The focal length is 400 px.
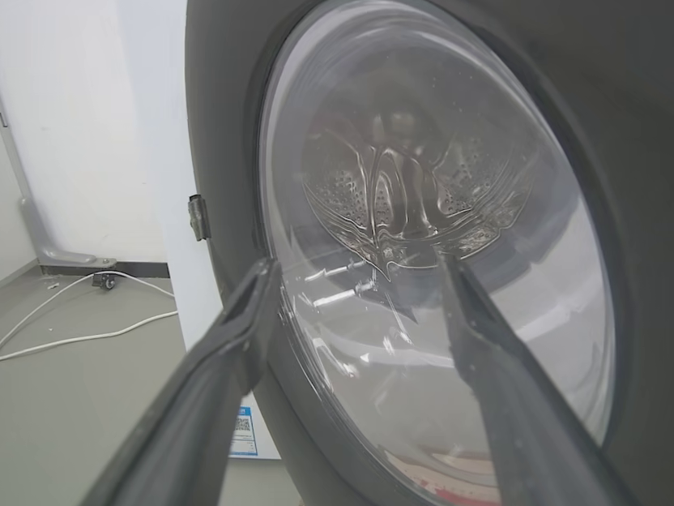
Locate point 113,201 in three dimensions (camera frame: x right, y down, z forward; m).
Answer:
(-0.602, -0.139, 1.107)

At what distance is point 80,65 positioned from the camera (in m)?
0.947

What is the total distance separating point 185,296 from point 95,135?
75.0 cm

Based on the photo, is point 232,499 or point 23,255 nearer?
point 232,499

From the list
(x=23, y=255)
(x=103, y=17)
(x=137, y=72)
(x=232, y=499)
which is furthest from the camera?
(x=23, y=255)

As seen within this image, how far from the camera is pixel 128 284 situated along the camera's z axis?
46.56 inches

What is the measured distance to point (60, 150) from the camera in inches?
41.54

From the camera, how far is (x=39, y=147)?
41.68 inches

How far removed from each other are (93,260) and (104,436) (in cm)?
59.9

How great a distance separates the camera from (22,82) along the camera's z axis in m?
0.983

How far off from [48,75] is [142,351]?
69.1 centimetres

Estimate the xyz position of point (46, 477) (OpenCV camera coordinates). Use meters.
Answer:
(-0.466, 0.360, 0.661)

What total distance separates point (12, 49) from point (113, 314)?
0.673 meters

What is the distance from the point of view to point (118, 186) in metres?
1.084

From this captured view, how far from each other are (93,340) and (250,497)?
1.918ft

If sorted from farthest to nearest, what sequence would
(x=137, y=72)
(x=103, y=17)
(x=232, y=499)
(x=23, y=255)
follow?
(x=23, y=255) > (x=103, y=17) > (x=232, y=499) > (x=137, y=72)

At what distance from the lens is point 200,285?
1.628 feet

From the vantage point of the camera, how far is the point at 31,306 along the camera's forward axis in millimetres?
1095

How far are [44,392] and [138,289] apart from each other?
0.376 meters

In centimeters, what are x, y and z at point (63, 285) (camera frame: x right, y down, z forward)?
(-77.8, 9.3, 118.0)

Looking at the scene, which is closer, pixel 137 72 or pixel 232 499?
pixel 137 72

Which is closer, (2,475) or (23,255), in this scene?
(2,475)

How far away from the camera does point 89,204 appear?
3.670 feet
